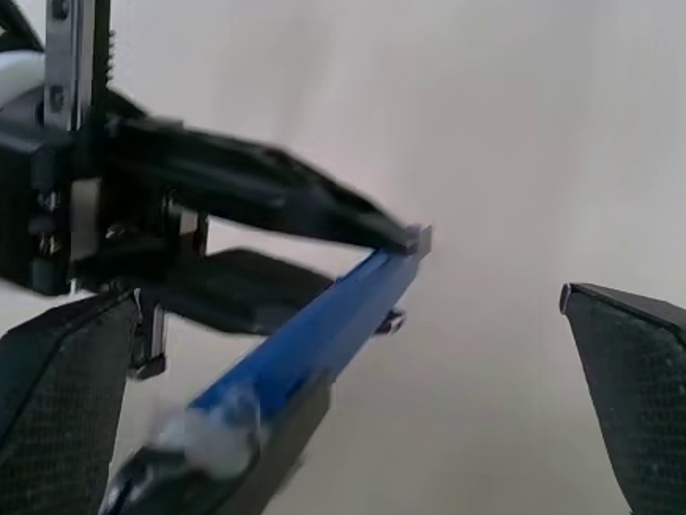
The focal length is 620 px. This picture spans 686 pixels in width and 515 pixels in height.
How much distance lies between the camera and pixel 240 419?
0.07 m

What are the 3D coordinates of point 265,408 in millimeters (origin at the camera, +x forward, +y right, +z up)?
(76, -10, -18)

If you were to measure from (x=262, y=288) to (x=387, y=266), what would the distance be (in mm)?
33

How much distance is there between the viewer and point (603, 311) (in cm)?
9.1

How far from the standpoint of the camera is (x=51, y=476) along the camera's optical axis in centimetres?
6.7

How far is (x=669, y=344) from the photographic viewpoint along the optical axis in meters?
0.07

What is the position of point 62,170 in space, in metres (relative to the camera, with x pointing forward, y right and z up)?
(0.137, -0.063, 0.019)

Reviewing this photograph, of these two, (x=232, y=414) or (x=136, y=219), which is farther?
(x=136, y=219)

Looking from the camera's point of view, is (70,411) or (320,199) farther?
(320,199)

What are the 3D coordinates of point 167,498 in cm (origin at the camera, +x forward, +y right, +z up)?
(6.2, -1.8, -2.4)

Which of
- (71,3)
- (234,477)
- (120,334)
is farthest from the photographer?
(71,3)

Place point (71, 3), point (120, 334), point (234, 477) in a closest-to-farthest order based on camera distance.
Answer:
point (234, 477), point (120, 334), point (71, 3)

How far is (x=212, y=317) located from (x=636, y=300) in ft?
0.30

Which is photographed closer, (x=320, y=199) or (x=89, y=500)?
(x=89, y=500)

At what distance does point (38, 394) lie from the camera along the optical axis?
0.211ft

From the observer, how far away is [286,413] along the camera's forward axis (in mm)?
77

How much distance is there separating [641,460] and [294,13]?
0.29 m

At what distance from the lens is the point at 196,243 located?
16.7 cm

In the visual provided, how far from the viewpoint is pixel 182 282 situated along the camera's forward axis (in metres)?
0.15

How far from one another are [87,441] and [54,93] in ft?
0.30

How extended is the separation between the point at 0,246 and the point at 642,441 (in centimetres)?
13.2

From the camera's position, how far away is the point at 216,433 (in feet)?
0.23
